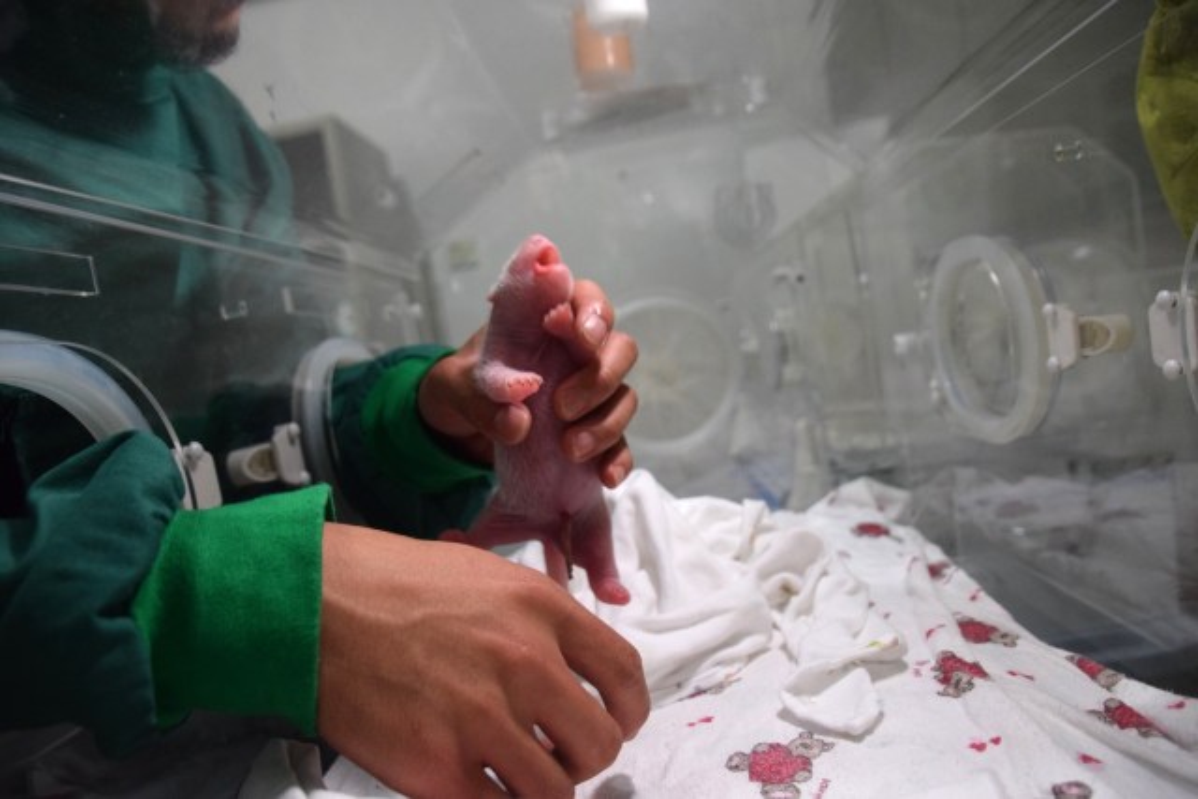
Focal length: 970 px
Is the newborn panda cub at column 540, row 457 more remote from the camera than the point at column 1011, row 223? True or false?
false

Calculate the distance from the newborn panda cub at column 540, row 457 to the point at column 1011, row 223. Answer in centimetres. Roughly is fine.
37 centimetres

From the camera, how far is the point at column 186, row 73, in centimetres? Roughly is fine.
51 centimetres

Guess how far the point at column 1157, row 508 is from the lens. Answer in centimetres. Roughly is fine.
53 centimetres

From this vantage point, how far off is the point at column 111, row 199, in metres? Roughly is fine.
0.49 metres

